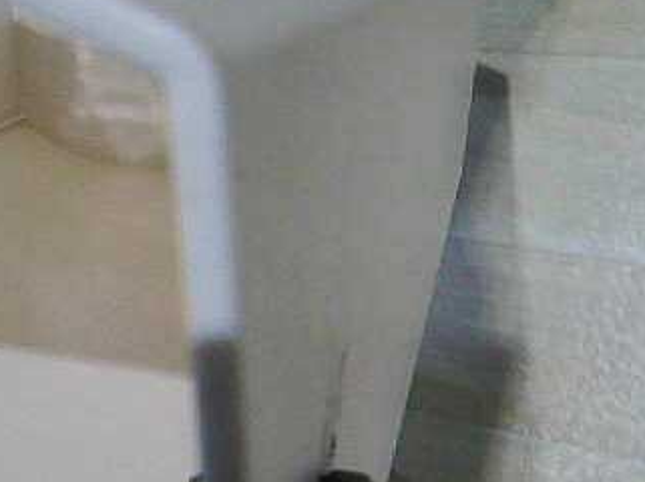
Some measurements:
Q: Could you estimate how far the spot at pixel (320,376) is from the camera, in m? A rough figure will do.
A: 0.12 metres.
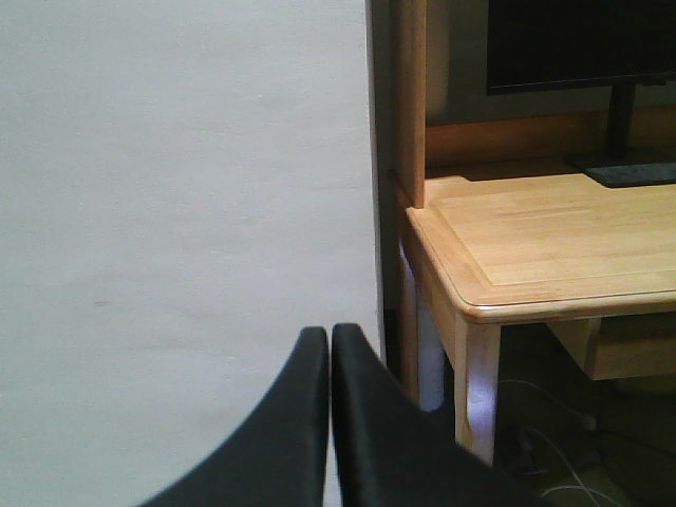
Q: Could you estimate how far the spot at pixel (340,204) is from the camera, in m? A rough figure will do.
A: 0.80 metres.
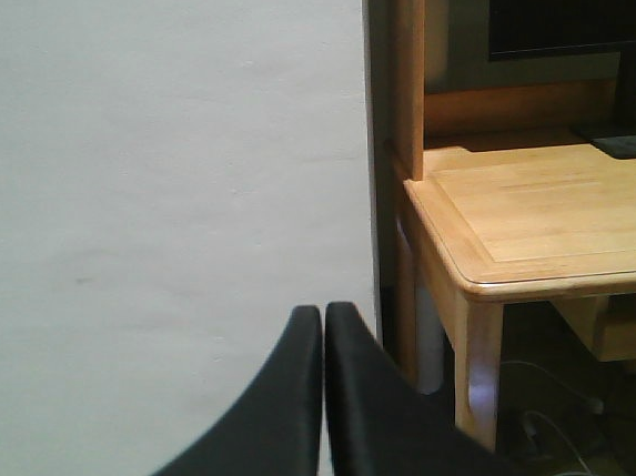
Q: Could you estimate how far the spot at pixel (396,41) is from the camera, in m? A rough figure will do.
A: 0.85 metres.
